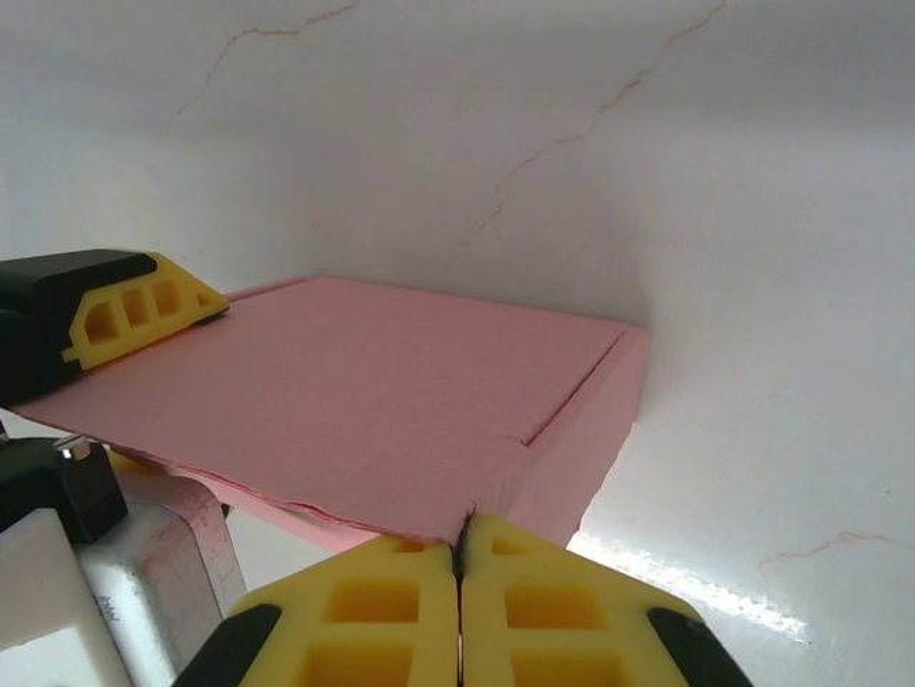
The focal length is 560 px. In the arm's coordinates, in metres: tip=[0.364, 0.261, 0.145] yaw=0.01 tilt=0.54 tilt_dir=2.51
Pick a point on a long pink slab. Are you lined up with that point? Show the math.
Long pink slab: at (340, 401)
Where the gripper would land: (508, 497)
Error right in the image ~ -0.041 m
Error up in the image ~ 0.014 m
Image right, in the arm's axes = (cos(yaw), sin(yaw)) = (cos(0.01), sin(0.01)) = (1.000, 0.010)
Image up, in the arm's axes = (-sin(yaw), cos(yaw)) = (-0.010, 1.000)
Move = error right * image right + error up * image up = -0.041 * (1.000, 0.010) + 0.014 * (-0.010, 1.000) = (-0.041, 0.014) m
Goal = tip + move = (0.364, 0.261) + (-0.041, 0.014) = (0.323, 0.275) m
Distance to move = sqrt((-0.041)**2 + 0.014**2) = 0.043 m
Lined up (within 0.02 m)? 0.043 >= 0.02, so no
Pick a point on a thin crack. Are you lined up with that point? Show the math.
Thin crack: at (272, 32)
Where the gripper would land: (508, 497)
Error right in the image ~ -0.158 m
Error up in the image ~ 0.149 m
Image right, in the arm's axes = (cos(yaw), sin(yaw)) = (cos(0.01), sin(0.01)) = (1.000, 0.010)
Image up, in the arm's axes = (-sin(yaw), cos(yaw)) = (-0.010, 1.000)
Move = error right * image right + error up * image up = -0.158 * (1.000, 0.010) + 0.149 * (-0.010, 1.000) = (-0.159, 0.147) m
Goal = tip + move = (0.364, 0.261) + (-0.159, 0.147) = (0.205, 0.408) m
Distance to move = sqrt((-0.159)**2 + 0.147**2) = 0.217 m
Lined up (within 0.02 m)? 0.217 >= 0.02, so no
